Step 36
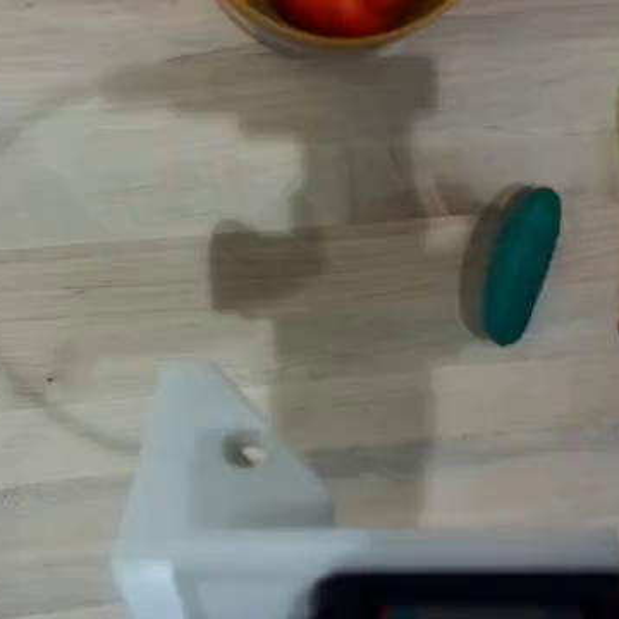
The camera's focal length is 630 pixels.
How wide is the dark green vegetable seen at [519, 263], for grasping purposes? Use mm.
32 millimeters
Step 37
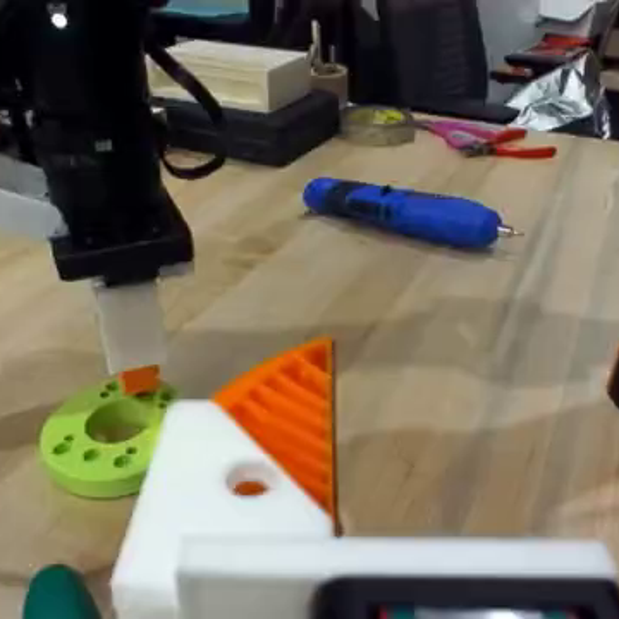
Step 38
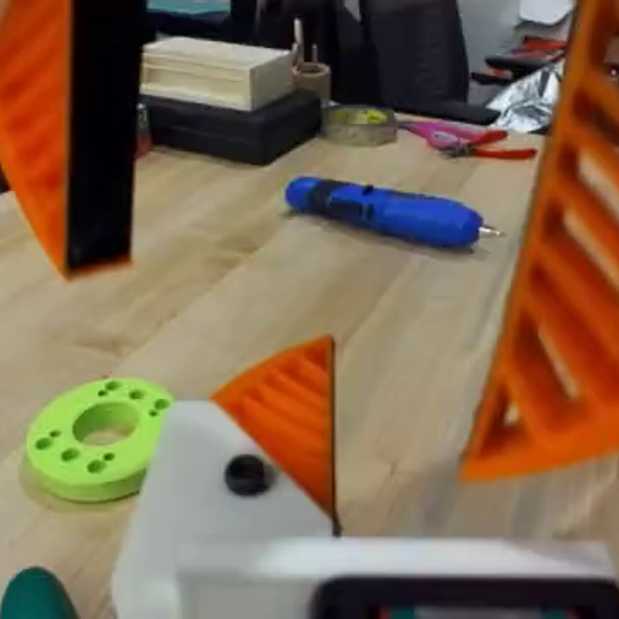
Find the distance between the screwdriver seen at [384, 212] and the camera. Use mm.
610 millimeters
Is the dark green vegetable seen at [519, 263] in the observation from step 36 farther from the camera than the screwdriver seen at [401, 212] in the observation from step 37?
no
